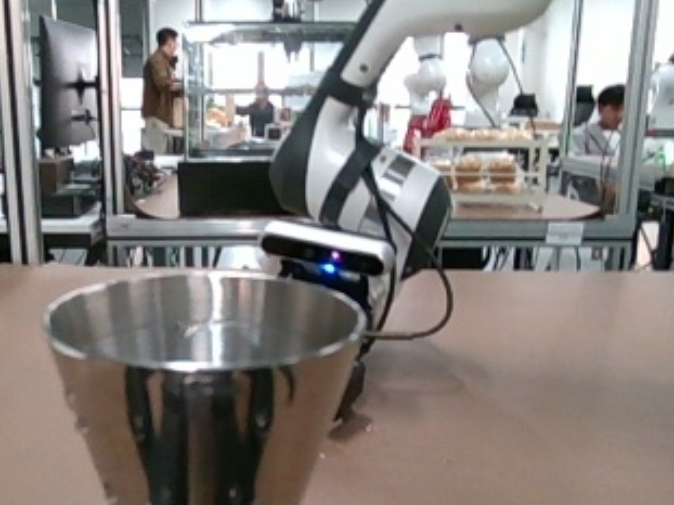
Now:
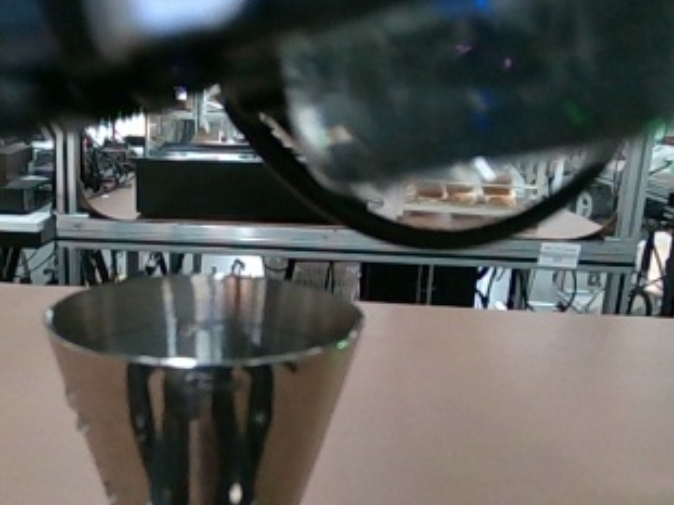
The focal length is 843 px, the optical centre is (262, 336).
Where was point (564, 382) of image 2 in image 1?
[594, 317]
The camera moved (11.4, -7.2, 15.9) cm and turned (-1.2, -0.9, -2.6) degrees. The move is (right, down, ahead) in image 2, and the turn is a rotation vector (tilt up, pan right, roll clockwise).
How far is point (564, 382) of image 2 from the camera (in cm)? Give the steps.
Match in image 1: (594, 317)
Lens distortion: small
Corrected for the turn = (594, 317) rotated by (1.2, 0.9, 2.6) degrees = (610, 315)
Parallax in y = 315 - 382 = -67 px
Pixels from centre = 315 - 336 = -21 px
Depth = (focal length × move down - pixels from centre × move ahead) / parallax = (843 × (-7.2) - (-21) × 15.9) / (-67) = (-6069.6 - (-333.9)) / (-67) = -5735.7 / (-67) = 85.6 cm
